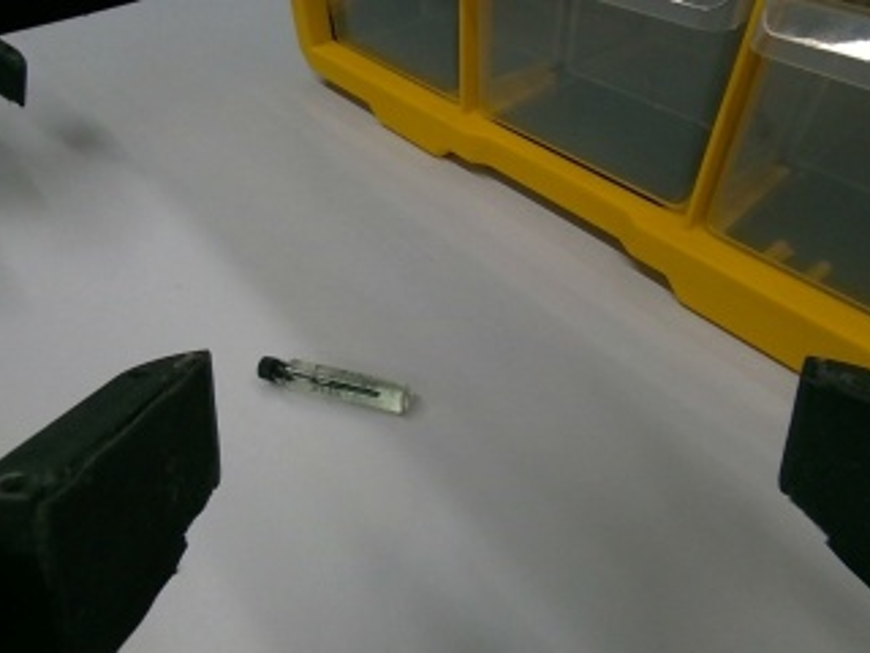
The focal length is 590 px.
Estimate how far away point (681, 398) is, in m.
0.193
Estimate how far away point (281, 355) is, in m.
0.214
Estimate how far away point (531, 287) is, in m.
0.231
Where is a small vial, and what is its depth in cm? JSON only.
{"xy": [335, 384], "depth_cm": 19.3}
